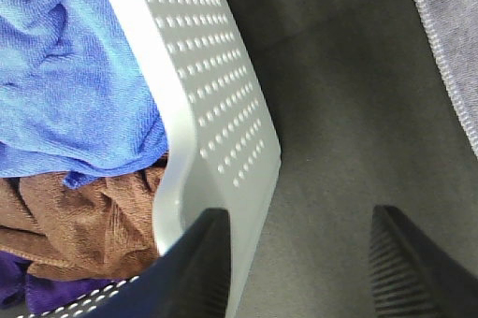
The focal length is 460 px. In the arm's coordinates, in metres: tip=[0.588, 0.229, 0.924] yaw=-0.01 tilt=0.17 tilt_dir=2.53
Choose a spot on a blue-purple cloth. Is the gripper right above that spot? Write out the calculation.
Blue-purple cloth: pixel (44, 295)
Going straight down, the gripper lands at: (333, 93)
Offset right in the picture ≈ -0.173 m
Offset up in the picture ≈ -0.125 m
Picture right, in the arm's axes = (cos(yaw), sin(yaw)) = (cos(-0.01), sin(-0.01)) = (1.000, -0.010)
Picture up, in the arm's axes = (-sin(yaw), cos(yaw)) = (0.010, 1.000)
Move = offset right × picture right + offset up × picture up = -0.173 × (1.000, -0.010) + (-0.125) × (0.010, 1.000) = (-0.174, -0.123) m
Goal = tip + move = (0.588, 0.229) + (-0.174, -0.123) = (0.414, 0.106) m
Length of the move = √((-0.174)² + (-0.123)²) = 0.213 m
Lined up (within 0.02 m)? 0.213 ≥ 0.02, so no
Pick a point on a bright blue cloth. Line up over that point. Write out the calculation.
Bright blue cloth: pixel (79, 116)
Going straight down, the gripper lands at: (333, 93)
Offset right in the picture ≈ -0.140 m
Offset up in the picture ≈ -0.007 m
Picture right, in the arm's axes = (cos(yaw), sin(yaw)) = (cos(-0.01), sin(-0.01)) = (1.000, -0.010)
Picture up, in the arm's axes = (-sin(yaw), cos(yaw)) = (0.010, 1.000)
Move = offset right × picture right + offset up × picture up = -0.140 × (1.000, -0.010) + (-0.007) × (0.010, 1.000) = (-0.140, -0.006) m
Goal = tip + move = (0.588, 0.229) + (-0.140, -0.006) = (0.448, 0.223) m
Length of the move = √((-0.140)² + (-0.006)²) = 0.140 m
Lined up before the move (within 0.02 m)? 0.140 ≥ 0.02, so no
